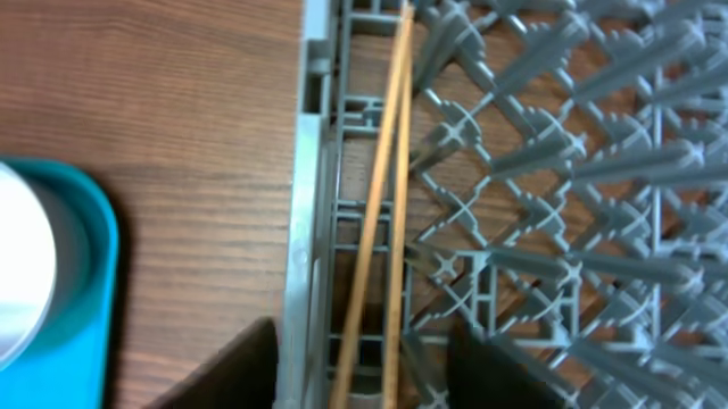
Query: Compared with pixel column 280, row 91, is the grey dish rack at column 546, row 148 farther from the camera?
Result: no
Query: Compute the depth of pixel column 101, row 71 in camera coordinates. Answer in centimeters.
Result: about 23.8 centimeters
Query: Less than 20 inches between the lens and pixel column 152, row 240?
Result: yes
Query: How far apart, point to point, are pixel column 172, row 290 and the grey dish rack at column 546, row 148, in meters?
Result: about 0.228 meters
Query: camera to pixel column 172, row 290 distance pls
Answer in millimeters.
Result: about 232 millimeters
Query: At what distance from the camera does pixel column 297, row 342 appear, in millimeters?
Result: about 133 millimeters
